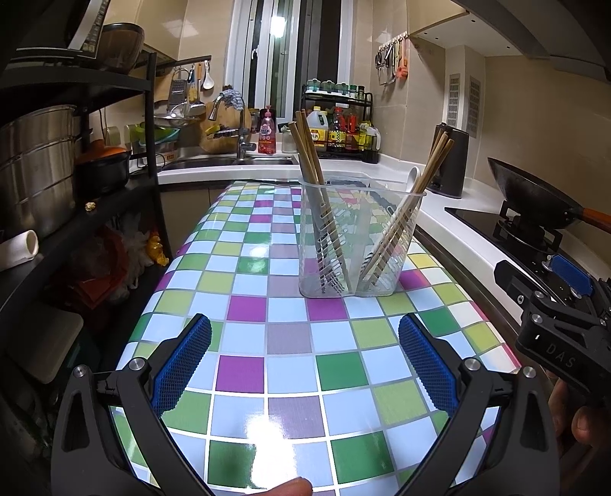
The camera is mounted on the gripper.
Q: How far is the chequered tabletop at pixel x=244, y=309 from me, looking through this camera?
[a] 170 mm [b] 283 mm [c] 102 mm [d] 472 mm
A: b
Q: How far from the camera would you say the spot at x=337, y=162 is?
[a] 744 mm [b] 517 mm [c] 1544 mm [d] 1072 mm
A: d
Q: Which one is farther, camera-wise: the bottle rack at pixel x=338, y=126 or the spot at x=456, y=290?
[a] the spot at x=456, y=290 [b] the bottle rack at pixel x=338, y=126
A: b
